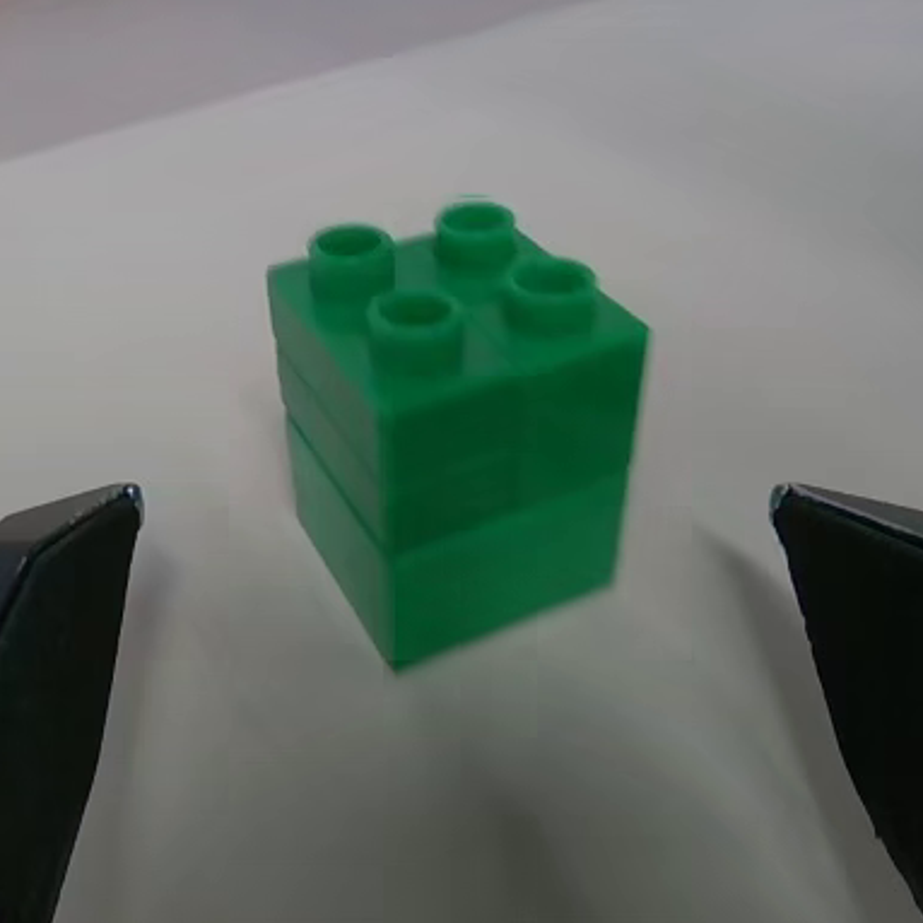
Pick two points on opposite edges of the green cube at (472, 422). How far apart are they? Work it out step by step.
Physical size ≈ 4.6 cm
Endpoints: (435, 222), (509, 622)
Apparent size = √((509 - 435)² + (622 - 222)²) = 407 px
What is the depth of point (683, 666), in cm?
10.5
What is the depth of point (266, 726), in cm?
10.1
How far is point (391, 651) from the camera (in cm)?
10.6
